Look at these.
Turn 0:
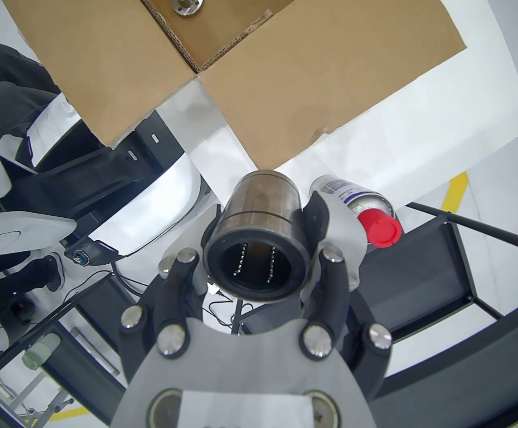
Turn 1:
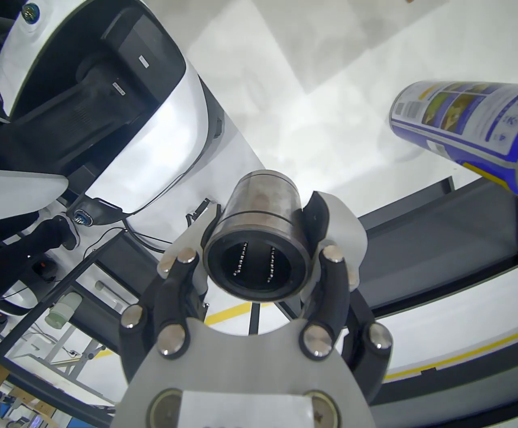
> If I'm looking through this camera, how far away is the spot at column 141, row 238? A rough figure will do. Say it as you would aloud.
One hundred fifteen centimetres
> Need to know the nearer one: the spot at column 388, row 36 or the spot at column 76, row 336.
The spot at column 388, row 36
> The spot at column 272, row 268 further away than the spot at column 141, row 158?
No
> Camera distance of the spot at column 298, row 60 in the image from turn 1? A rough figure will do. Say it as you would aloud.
Twenty centimetres
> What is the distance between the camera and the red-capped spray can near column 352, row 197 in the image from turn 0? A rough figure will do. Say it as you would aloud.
Twenty-two centimetres
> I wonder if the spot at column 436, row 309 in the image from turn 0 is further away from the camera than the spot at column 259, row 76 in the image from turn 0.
Yes
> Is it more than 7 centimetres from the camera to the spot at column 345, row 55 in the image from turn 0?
Yes
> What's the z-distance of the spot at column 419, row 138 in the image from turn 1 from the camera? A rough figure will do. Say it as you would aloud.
Seventeen centimetres
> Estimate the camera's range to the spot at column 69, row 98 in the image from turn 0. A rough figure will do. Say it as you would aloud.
Nineteen centimetres
